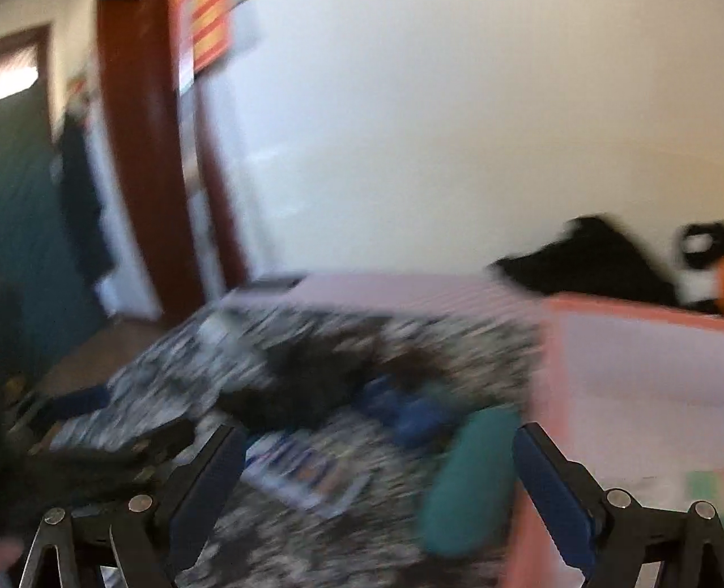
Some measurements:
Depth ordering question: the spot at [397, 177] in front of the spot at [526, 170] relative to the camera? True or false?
False.

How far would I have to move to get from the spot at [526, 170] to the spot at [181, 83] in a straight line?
The distance is about 106.6 cm.

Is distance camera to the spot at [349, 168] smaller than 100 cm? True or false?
True.

